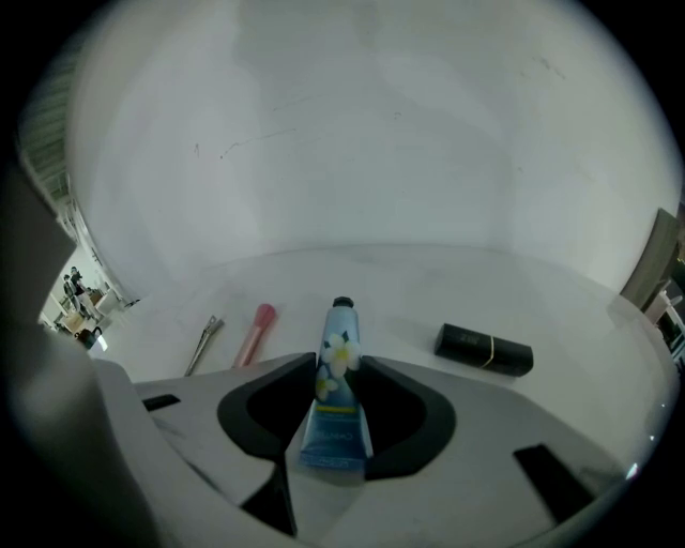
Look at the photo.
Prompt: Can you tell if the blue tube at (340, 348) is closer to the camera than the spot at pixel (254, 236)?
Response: yes

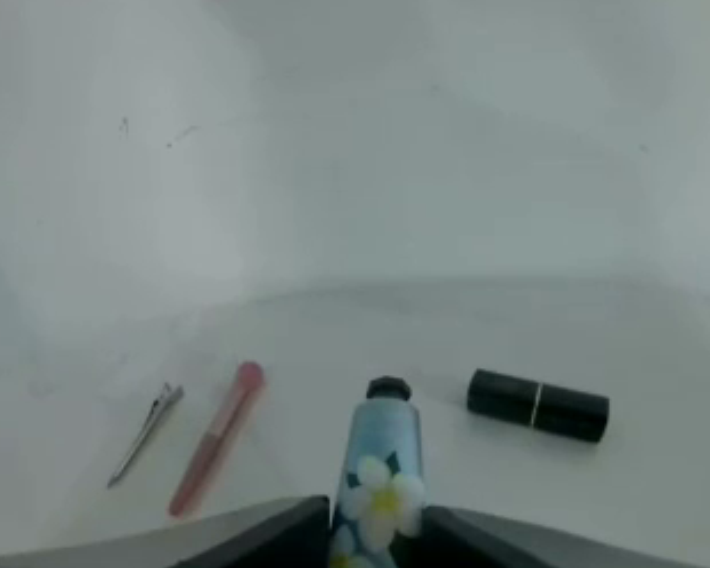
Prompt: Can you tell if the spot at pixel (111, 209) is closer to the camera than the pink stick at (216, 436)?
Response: no

